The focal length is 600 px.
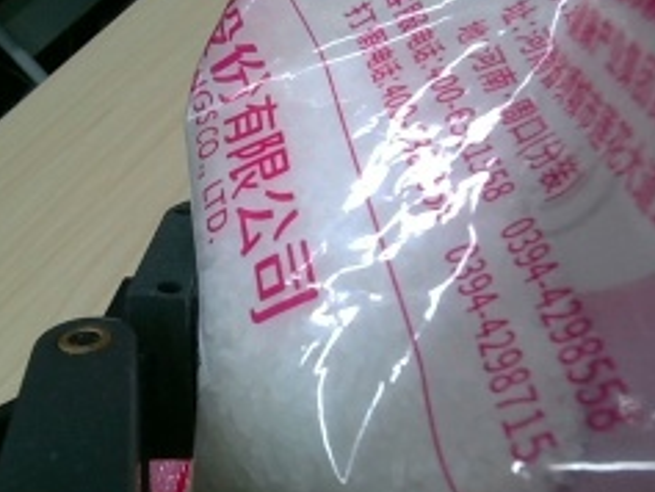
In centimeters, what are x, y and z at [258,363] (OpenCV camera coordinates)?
(-0.8, 1.4, 7.1)

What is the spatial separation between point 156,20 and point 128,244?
21.3 cm

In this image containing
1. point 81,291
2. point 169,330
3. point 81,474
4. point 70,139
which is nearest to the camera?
point 81,474

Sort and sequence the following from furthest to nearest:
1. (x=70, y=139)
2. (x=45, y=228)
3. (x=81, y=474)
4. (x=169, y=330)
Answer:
1. (x=70, y=139)
2. (x=45, y=228)
3. (x=169, y=330)
4. (x=81, y=474)

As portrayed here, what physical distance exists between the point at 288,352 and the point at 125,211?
259 millimetres

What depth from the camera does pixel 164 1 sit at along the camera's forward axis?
1.452 feet

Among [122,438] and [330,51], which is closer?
[122,438]

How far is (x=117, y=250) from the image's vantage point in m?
0.29

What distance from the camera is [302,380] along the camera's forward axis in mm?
69

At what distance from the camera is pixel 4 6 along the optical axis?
1420mm

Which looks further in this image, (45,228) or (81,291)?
(45,228)

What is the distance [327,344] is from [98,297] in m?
0.23

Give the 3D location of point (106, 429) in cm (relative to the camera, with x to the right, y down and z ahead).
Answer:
(-2.2, 1.8, 5.7)

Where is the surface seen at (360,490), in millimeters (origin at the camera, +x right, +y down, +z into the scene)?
(3, 26, 65)

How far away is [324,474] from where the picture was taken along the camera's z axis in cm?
6.6

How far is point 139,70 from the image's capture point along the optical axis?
0.39 metres

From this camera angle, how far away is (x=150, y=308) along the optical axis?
77 millimetres

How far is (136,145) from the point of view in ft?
1.11

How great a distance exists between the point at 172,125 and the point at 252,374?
0.29 metres

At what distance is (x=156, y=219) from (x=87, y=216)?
2.05 inches

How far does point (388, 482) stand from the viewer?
64 millimetres

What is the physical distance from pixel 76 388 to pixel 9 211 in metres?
0.34
